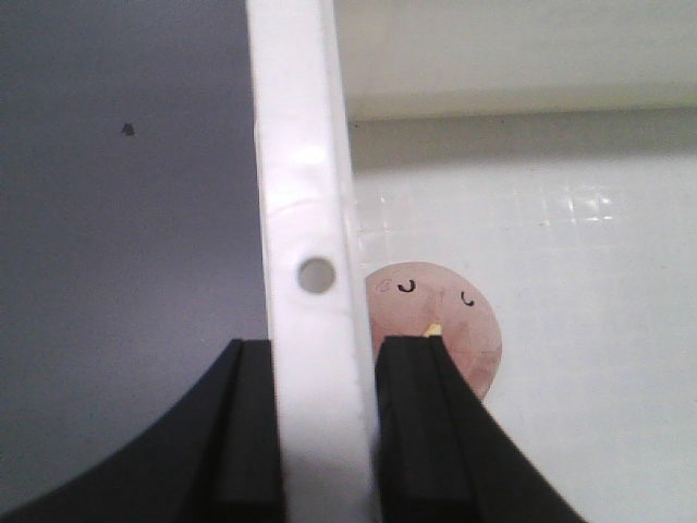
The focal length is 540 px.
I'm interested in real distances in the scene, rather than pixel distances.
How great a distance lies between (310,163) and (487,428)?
52 millimetres

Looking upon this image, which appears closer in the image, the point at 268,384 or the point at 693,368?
the point at 268,384

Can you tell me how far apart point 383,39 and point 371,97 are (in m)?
0.07

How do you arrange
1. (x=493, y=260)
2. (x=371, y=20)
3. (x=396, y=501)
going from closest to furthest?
(x=396, y=501)
(x=371, y=20)
(x=493, y=260)

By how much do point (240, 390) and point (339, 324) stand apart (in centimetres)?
2.1

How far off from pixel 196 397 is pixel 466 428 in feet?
0.14

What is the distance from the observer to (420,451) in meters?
0.07

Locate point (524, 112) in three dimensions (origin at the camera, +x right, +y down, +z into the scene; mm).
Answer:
(119, -79, 340)

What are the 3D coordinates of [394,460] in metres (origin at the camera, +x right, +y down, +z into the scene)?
(0.008, 0.032, 0.077)

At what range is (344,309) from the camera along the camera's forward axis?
0.09 m

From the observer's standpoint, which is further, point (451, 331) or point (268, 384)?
point (451, 331)

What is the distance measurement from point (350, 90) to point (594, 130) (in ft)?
0.54

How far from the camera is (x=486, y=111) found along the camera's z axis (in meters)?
0.34

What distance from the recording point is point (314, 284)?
0.289ft

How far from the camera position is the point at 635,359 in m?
0.35

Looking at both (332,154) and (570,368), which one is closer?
(332,154)

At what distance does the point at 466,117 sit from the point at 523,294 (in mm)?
115

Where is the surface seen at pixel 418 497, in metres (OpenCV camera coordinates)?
(0.010, 0.033, 0.068)

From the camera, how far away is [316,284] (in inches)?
3.46

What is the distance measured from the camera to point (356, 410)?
0.277 ft

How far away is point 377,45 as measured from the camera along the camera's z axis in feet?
0.83

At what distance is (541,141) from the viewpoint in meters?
0.34

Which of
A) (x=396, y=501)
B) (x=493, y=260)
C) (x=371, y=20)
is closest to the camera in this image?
(x=396, y=501)
